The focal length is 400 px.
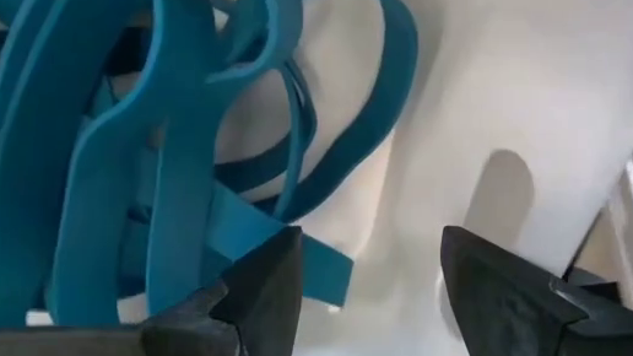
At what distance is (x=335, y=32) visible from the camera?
0.417 ft

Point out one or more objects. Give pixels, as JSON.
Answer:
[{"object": "teal rubber bands", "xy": [124, 162]}]

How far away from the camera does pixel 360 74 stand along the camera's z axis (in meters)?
0.134

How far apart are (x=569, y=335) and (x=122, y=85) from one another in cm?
12.7

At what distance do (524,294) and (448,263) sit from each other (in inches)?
1.31

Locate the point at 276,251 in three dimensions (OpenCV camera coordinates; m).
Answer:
(-0.009, 0.016, 0.088)

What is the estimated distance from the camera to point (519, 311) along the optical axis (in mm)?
67

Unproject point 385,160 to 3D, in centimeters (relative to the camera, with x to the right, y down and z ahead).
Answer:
(2.7, -0.7, 15.3)

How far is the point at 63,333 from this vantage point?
3.6 centimetres

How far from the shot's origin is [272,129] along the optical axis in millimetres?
142

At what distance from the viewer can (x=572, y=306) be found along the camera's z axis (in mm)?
60

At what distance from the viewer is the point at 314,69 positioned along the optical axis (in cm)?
13.2

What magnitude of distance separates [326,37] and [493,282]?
0.292ft

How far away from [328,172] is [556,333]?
0.096m

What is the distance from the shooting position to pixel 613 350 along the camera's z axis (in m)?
0.047
